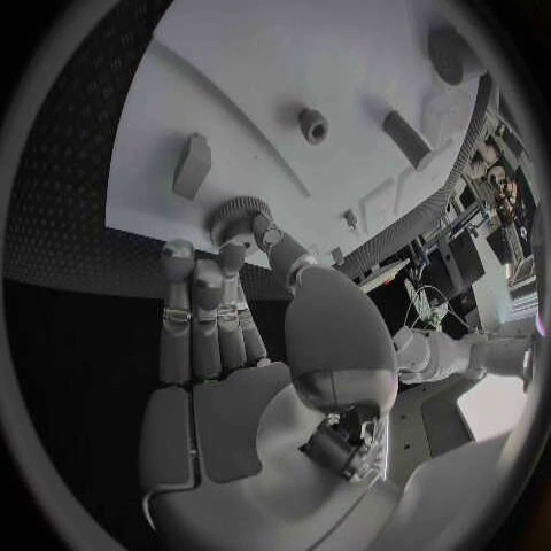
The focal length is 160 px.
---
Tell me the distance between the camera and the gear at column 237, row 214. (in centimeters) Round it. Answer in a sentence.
In this image, the depth of the gear at column 237, row 214 is roughly 12 cm.
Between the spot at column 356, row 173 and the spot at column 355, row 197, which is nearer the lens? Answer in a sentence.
Of the spot at column 355, row 197 and the spot at column 356, row 173, the one in front from the camera's view is the spot at column 356, row 173.
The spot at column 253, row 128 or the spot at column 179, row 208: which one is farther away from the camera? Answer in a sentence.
Checking the spot at column 253, row 128 against the spot at column 179, row 208, the farther from the camera turns out to be the spot at column 179, row 208.
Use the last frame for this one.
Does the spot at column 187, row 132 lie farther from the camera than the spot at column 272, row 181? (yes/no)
No.
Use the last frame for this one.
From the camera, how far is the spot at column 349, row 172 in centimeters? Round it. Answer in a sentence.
The scene depth at the spot at column 349, row 172 is 12 cm.
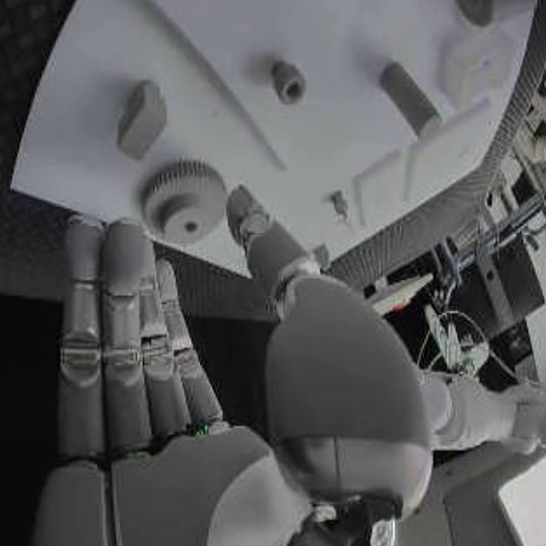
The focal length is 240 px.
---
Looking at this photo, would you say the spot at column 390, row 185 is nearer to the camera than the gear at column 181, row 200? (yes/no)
No.
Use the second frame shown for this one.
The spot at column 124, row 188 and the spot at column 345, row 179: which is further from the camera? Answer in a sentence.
When the spot at column 124, row 188 and the spot at column 345, row 179 are compared by camera distance, the farther is the spot at column 345, row 179.
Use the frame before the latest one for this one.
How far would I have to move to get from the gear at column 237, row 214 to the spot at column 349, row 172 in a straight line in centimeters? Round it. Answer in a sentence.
The distance of the gear at column 237, row 214 from the spot at column 349, row 172 is about 10 cm.
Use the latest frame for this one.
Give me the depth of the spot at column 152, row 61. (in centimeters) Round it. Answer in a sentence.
The spot at column 152, row 61 sits 8 cm from the camera.
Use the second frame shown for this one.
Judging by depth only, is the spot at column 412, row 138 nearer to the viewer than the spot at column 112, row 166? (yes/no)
No.
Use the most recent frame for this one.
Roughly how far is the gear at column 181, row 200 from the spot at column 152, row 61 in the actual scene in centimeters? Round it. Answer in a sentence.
The vector from the gear at column 181, row 200 to the spot at column 152, row 61 has a length of 7 cm.
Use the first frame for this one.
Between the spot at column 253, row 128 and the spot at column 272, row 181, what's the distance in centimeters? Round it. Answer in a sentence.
The direct distance between the spot at column 253, row 128 and the spot at column 272, row 181 works out to 4 cm.
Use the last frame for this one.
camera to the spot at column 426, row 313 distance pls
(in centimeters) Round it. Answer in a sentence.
The camera sees the spot at column 426, row 313 at a depth of 221 cm.
